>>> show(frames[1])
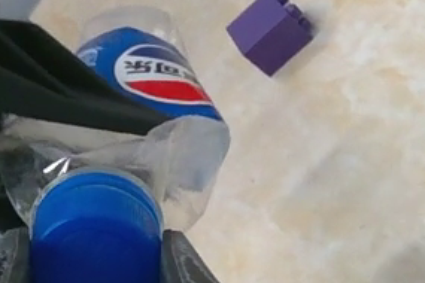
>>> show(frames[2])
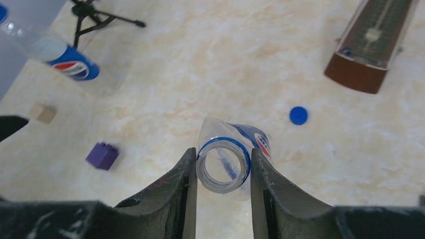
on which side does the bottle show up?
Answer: Left.
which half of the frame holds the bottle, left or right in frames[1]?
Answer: Left.
